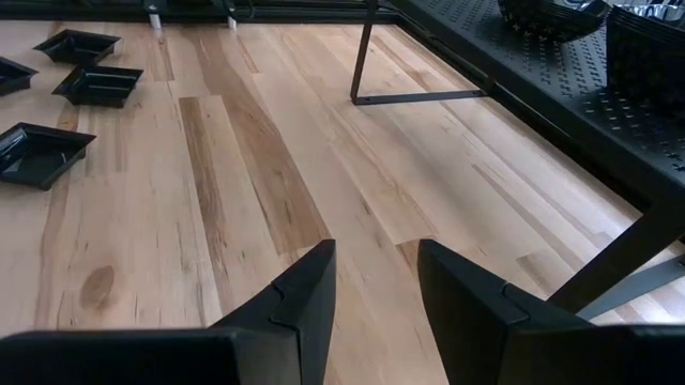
- What is the depth gap between the gripper fingertips and the small square plate at 41,150, along the approach direction only?
A. 17.5 cm B. 8.4 cm
- A
